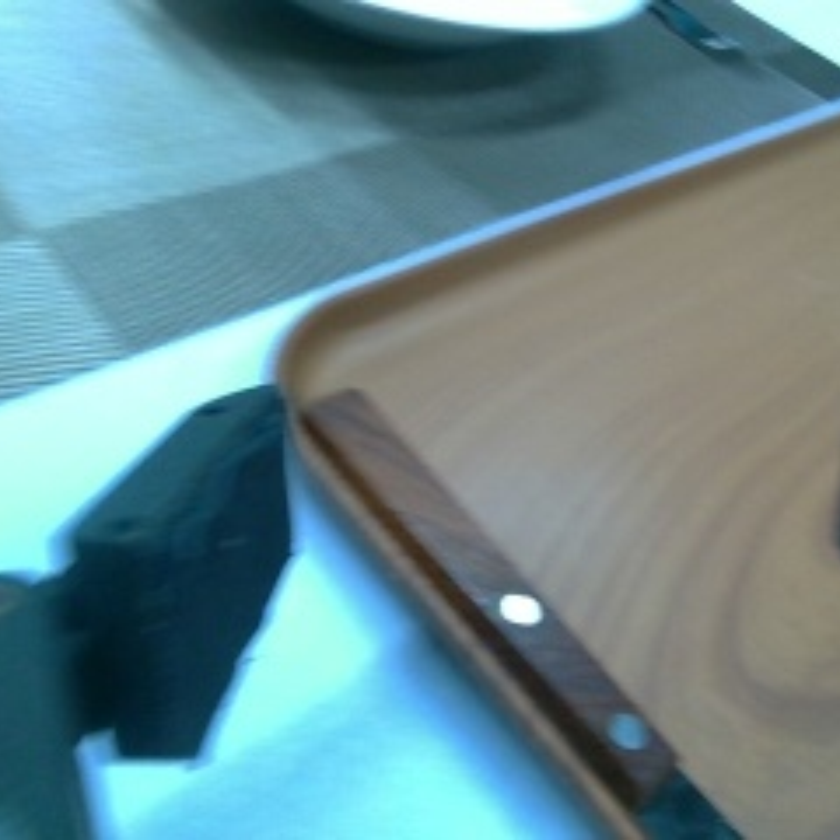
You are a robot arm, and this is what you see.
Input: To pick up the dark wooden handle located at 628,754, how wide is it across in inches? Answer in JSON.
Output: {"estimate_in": 0.5}
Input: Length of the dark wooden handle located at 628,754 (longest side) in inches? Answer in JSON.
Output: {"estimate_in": 3.8}
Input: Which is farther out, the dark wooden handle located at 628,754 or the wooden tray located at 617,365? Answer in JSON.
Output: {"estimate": "wooden tray"}
